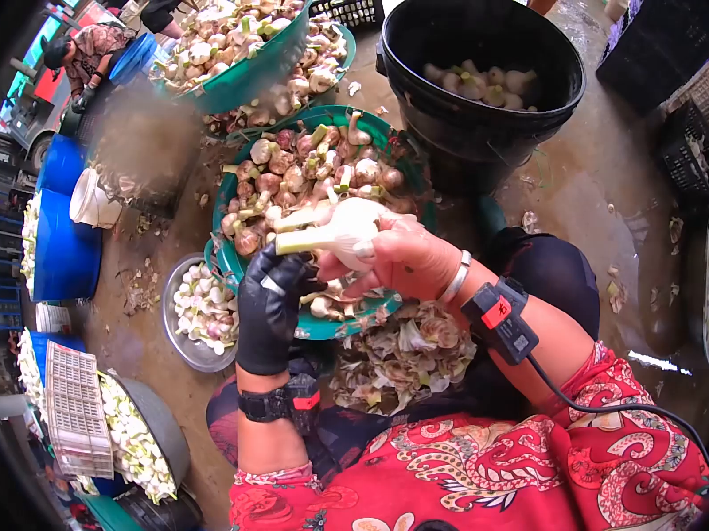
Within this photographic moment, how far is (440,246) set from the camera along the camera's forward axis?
227 millimetres

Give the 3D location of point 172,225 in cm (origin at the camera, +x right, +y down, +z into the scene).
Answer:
(-71.5, -14.8, 88.0)

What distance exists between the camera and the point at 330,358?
69.8 cm

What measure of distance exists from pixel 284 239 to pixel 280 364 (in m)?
0.145

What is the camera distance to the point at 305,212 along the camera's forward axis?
286 millimetres

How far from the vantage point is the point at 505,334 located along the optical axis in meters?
0.180

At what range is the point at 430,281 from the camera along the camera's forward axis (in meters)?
0.237

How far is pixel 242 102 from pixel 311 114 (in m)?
0.216

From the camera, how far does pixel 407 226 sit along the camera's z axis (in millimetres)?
246

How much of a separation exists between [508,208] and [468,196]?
0.440ft

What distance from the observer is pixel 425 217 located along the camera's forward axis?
0.537 meters

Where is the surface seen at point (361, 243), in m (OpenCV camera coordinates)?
(0.006, -0.017, 0.211)

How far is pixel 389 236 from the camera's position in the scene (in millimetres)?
213

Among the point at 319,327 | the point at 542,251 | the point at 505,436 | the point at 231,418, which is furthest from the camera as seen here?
the point at 319,327

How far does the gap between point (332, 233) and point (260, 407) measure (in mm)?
200

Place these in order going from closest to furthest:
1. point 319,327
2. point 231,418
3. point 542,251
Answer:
point 542,251 < point 231,418 < point 319,327

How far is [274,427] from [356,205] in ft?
0.838

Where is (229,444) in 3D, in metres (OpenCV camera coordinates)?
(-0.175, 0.243, 0.282)

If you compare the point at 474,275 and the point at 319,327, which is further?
the point at 319,327

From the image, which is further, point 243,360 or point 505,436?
point 243,360

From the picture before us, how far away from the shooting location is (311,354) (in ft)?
1.986

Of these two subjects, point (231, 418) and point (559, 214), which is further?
point (559, 214)

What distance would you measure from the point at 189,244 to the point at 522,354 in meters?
1.046
